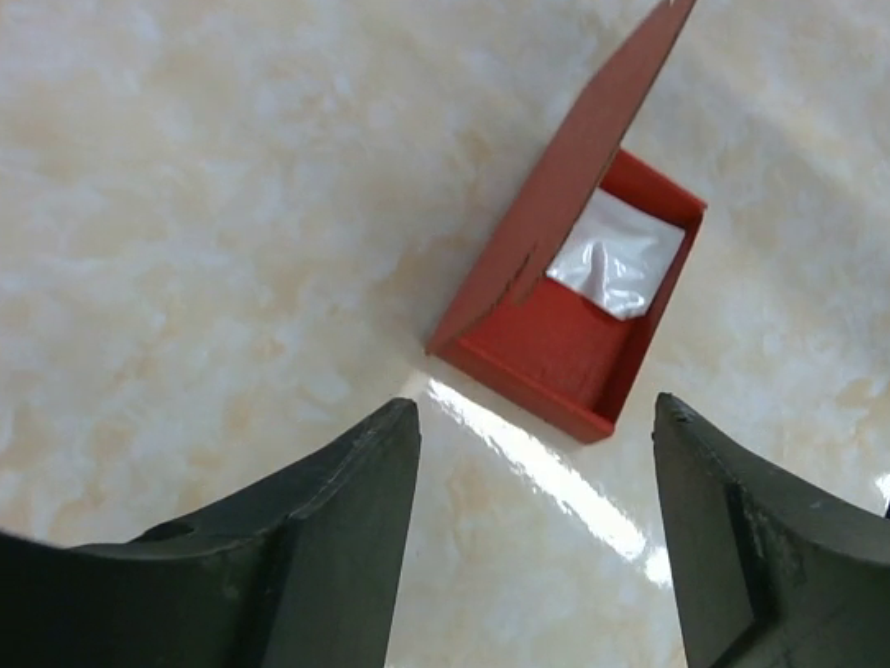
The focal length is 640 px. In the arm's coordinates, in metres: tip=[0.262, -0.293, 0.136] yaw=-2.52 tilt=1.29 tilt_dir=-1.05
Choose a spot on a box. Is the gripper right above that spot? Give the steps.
Box: at (518, 330)
Going straight down, the gripper lands at: (438, 489)
Gap right in the picture ≈ 0.031 m
Gap up in the picture ≈ 0.070 m
Picture right, in the arm's axes = (cos(yaw), sin(yaw)) = (cos(-2.52), sin(-2.52)) = (-0.813, -0.582)
Picture up, in the arm's axes = (-sin(yaw), cos(yaw)) = (0.582, -0.813)
Move = gap right * picture right + gap up * picture up = 0.031 * (-0.813, -0.582) + 0.070 * (0.582, -0.813) = (0.016, -0.075) m
Goal = tip + move = (0.262, -0.293) + (0.016, -0.075) = (0.278, -0.368) m
Distance to move = sqrt(0.016^2 + (-0.075)^2) = 0.077 m
Lined up (within 0.02 m)? 0.077 >= 0.02, so no
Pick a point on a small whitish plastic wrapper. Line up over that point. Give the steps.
Small whitish plastic wrapper: at (613, 260)
Going straight down, the gripper lands at: (438, 489)
Gap right in the picture ≈ 0.078 m
Gap up in the picture ≈ 0.114 m
Picture right, in the arm's axes = (cos(yaw), sin(yaw)) = (cos(-2.52), sin(-2.52)) = (-0.813, -0.582)
Picture up, in the arm's axes = (-sin(yaw), cos(yaw)) = (0.582, -0.813)
Move = gap right * picture right + gap up * picture up = 0.078 * (-0.813, -0.582) + 0.114 * (0.582, -0.813) = (0.003, -0.138) m
Goal = tip + move = (0.262, -0.293) + (0.003, -0.138) = (0.265, -0.431) m
Distance to move = sqrt(0.003^2 + (-0.138)^2) = 0.138 m
Lined up to begin with (within 0.02 m)? 0.138 >= 0.02, so no
